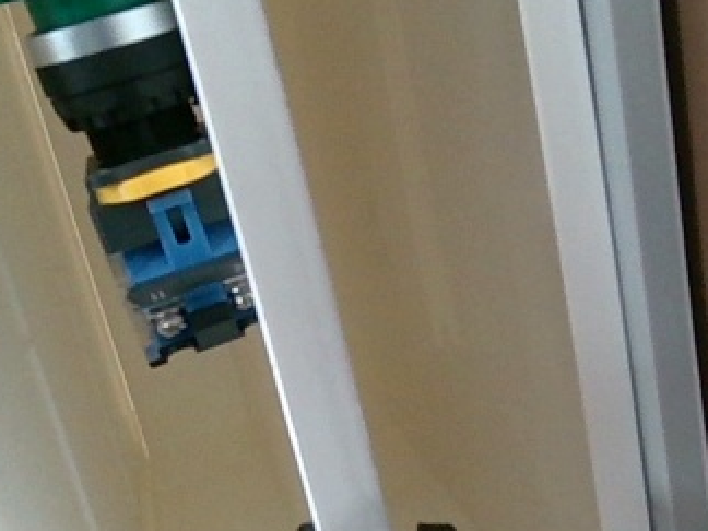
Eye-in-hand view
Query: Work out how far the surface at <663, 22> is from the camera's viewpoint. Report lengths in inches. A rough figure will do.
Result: About 7in.
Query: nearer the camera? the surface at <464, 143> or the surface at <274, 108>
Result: The surface at <274, 108> is closer.
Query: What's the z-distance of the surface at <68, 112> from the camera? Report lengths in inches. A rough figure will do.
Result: Close to 7in.
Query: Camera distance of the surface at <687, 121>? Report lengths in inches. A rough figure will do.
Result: Maybe 7in.
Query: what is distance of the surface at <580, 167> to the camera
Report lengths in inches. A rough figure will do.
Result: Around 7in.
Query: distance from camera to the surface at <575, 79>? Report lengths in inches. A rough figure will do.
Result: The surface at <575, 79> sits about 7in away.
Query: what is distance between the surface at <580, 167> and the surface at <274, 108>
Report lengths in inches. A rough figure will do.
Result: About 3in apart.
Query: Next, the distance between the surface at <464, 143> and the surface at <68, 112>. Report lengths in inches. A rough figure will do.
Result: That's roughly 4in.
